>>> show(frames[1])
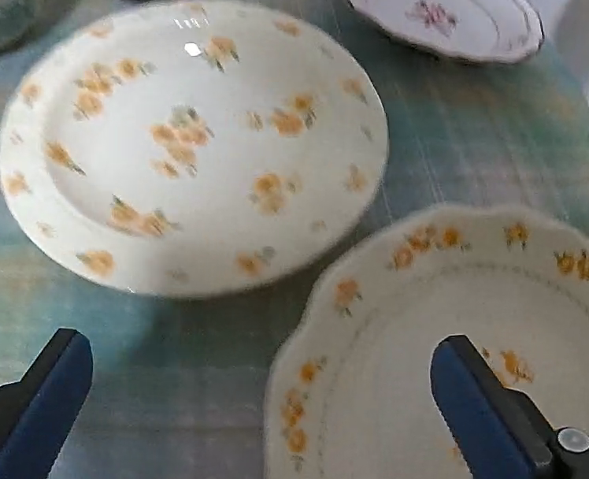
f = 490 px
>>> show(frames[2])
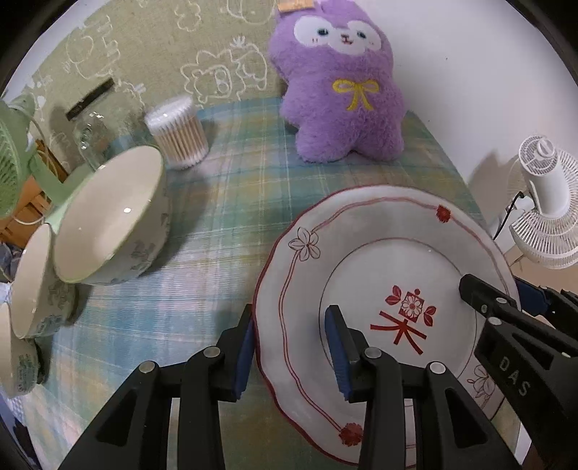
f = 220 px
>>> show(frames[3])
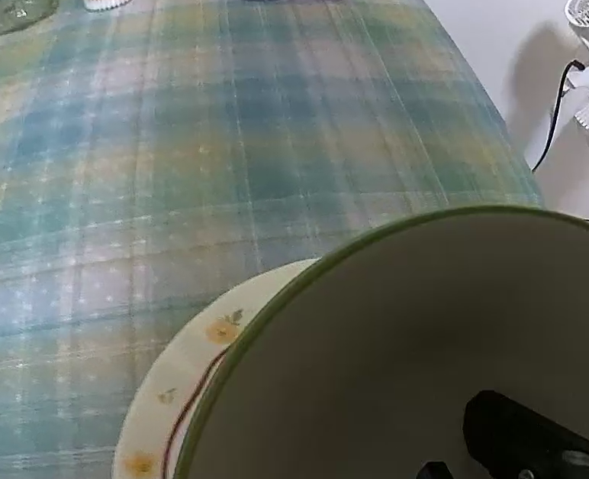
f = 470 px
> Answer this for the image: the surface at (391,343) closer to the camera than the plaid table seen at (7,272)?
yep
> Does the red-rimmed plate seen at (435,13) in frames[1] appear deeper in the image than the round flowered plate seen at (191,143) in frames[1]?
yep
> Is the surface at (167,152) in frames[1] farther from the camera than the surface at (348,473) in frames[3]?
yep
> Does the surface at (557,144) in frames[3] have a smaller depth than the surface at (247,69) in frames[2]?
nope
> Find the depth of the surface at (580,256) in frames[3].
about 0.089 m
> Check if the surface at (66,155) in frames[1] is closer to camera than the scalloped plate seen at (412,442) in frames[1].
nope
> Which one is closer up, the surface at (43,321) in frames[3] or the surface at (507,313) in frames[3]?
the surface at (507,313) in frames[3]
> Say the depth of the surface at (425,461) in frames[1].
about 0.190 m
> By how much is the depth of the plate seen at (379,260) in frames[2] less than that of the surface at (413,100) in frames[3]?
0.206 m
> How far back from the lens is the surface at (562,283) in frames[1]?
about 0.224 m
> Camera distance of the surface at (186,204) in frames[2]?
about 0.197 m
